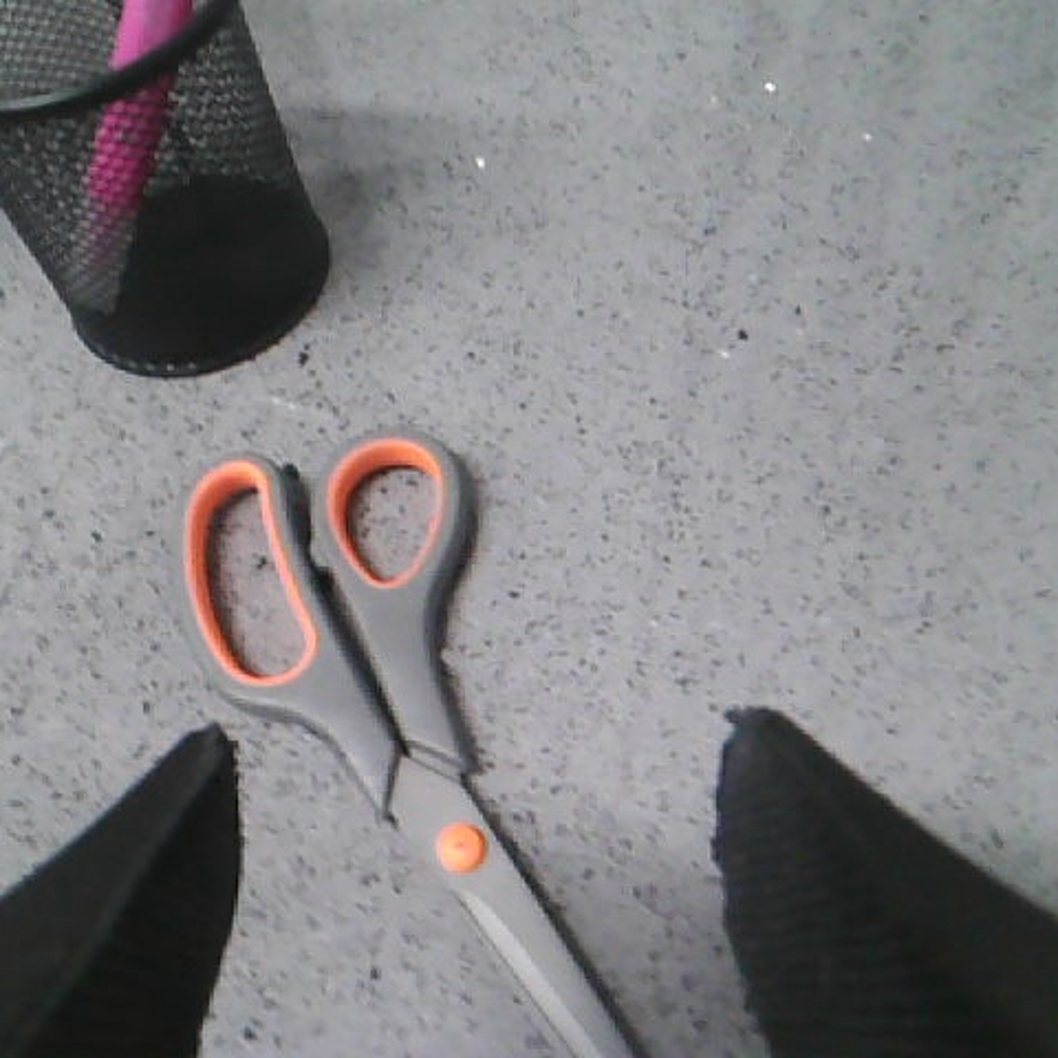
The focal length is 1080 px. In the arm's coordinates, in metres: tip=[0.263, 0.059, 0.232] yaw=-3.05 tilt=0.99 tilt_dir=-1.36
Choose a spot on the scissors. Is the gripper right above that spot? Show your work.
Scissors: pixel (362, 684)
Spot straight below the gripper: (600, 1009)
Offset right in the picture: about -0.048 m
Offset up in the picture: about 0.070 m
Picture right, in the arm's axes = (cos(yaw), sin(yaw)) = (cos(-3.05), sin(-3.05)) = (-0.996, -0.091)
Picture up, in the arm's axes = (-sin(yaw), cos(yaw)) = (0.091, -0.996)
Move = offset right * picture right + offset up * picture up = -0.048 * (-0.996, -0.091) + 0.070 * (0.091, -0.996) = (0.054, -0.065) m
New position = tip + move = (0.263, 0.059) + (0.054, -0.065) = (0.317, -0.006) m
Distance to move = sqrt(0.054^2 + (-0.065)^2) = 0.085 m
Lined up (within 0.02 m)? 0.085 >= 0.02, so no
